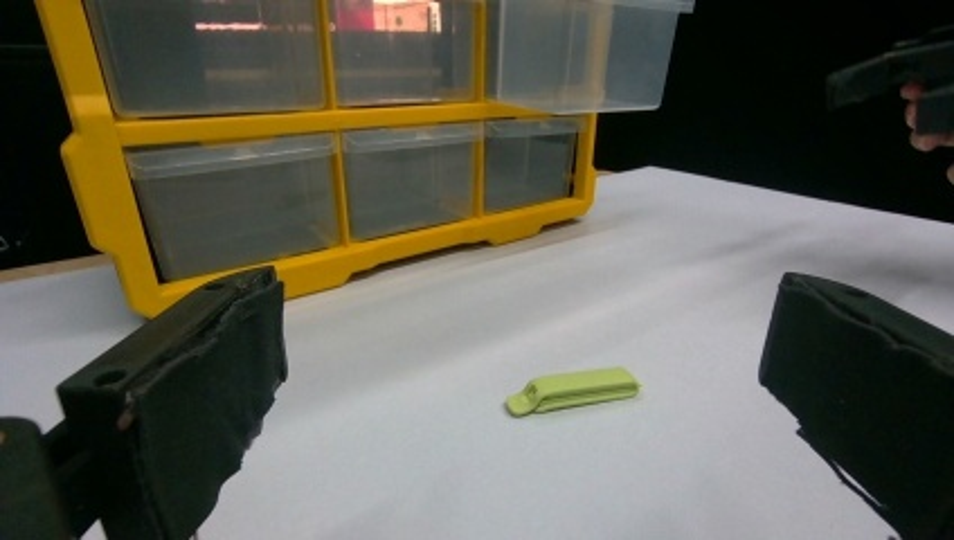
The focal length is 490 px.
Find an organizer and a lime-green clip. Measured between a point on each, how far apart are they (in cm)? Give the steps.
Organizer: pixel (316, 138), depth: about 31.1 cm
Lime-green clip: pixel (590, 388), depth: about 22.8 cm
Gap in the image plane: about 20.9 cm
Depth gap = 31.1 - 22.8 = 8.3 cm
Straight-line distance = sqrt(gap in the image plane^2 + depth gap^2) = sqrt(20.9^2 + 8.3^2) = 22.5 cm
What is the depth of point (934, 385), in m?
0.063
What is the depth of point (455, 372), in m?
0.255
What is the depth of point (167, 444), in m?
0.062
